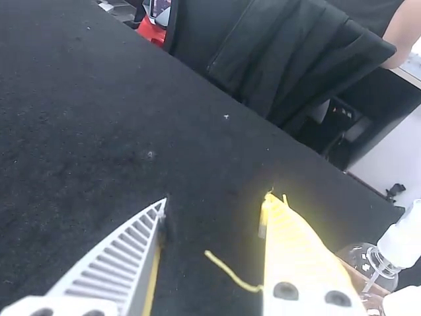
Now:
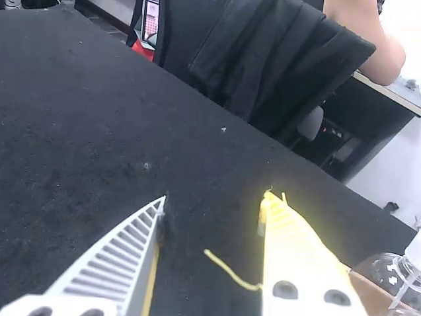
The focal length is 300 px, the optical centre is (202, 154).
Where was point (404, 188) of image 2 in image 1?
[412, 169]
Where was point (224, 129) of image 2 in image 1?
[226, 117]
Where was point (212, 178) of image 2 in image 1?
[212, 165]
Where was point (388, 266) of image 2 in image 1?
[363, 255]
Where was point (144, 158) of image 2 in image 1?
[148, 147]
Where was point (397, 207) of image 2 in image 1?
[404, 189]
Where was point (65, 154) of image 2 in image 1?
[76, 143]
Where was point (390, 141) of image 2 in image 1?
[401, 122]
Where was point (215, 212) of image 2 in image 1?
[213, 198]
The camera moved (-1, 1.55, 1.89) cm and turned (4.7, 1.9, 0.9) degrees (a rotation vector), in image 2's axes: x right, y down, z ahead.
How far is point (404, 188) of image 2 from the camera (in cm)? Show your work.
In image 1: (412, 169)
Lens distortion: small
Without the rotation = (412, 169) rotated by (-4.7, -1.9, -0.9) degrees = (399, 190)
Disparity in x = 399 − 404 = -5 px, too small to triangulate
Depth by eye ≈ 166.3 cm
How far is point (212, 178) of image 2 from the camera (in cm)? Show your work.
In image 1: (212, 165)
Lens distortion: small
Without the rotation = (212, 165) rotated by (-4.7, -1.9, -0.9) degrees = (202, 190)
Disparity in y = 190 − 178 = 12 px
Pixels from centre = 190 − 154 = 36 px
Depth = (focal length × move down − pixels from centre × move ahead) ÷ disparity = (300 × 1.55 − 36 × 1.89) ÷ 12 = (465 − 68.04) ÷ 12 = 396.96 ÷ 12 = 33.1 cm
